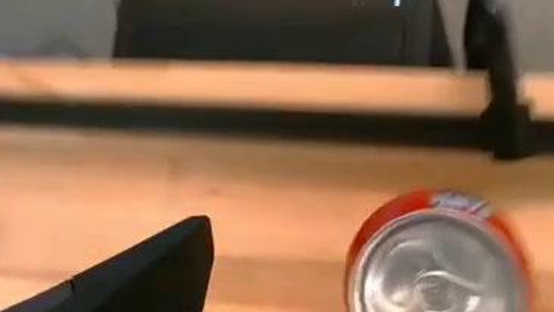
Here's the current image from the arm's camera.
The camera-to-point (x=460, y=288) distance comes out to 146 mm.
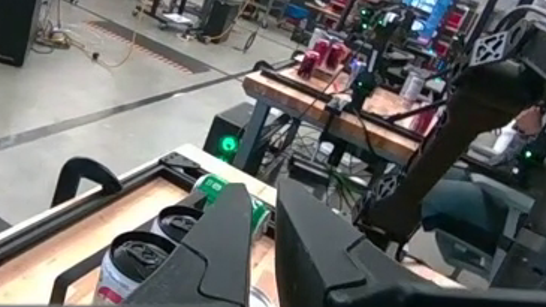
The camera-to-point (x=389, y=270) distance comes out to 69 mm.
